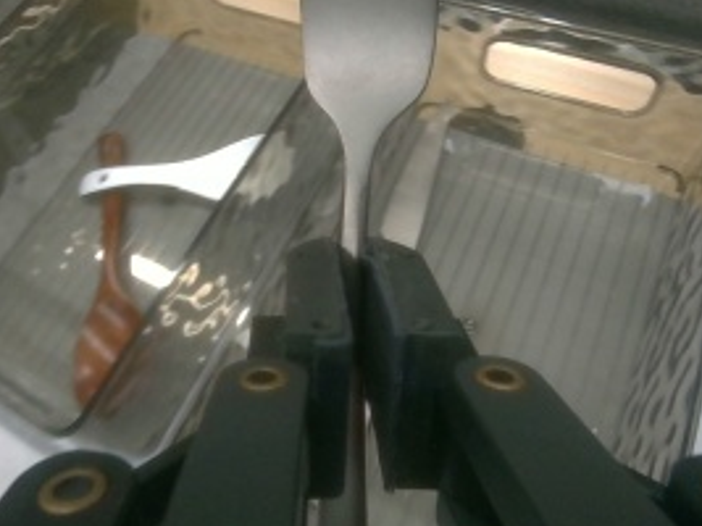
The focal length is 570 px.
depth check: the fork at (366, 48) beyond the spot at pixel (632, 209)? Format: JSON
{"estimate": false}
